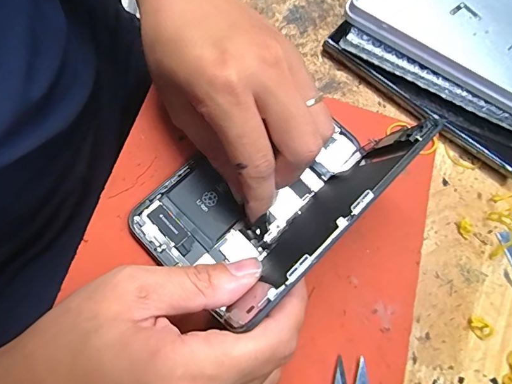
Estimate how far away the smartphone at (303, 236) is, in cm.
22.0
